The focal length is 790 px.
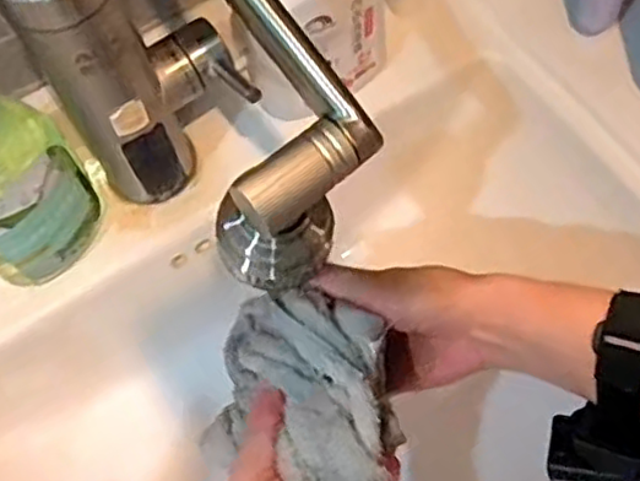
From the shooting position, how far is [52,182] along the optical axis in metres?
0.449

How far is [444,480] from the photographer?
1.814 ft

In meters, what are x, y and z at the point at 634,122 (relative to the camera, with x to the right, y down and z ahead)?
(0.221, -0.083, 0.537)

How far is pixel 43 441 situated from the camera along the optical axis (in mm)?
570

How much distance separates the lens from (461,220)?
631mm

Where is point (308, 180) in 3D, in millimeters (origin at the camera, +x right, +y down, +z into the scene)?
(-4, -24, 321)

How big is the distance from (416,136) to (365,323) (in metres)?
0.279

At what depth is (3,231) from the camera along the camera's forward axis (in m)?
0.443

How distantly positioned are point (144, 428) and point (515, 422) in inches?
10.85

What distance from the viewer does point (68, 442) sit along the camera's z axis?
1.897 feet

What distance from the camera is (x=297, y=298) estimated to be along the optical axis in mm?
391

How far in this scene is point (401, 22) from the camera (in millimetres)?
596

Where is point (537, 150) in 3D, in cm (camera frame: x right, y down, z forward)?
(16.3, -6.7, 57.3)

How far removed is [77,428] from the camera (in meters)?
0.581

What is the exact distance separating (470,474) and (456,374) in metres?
0.175
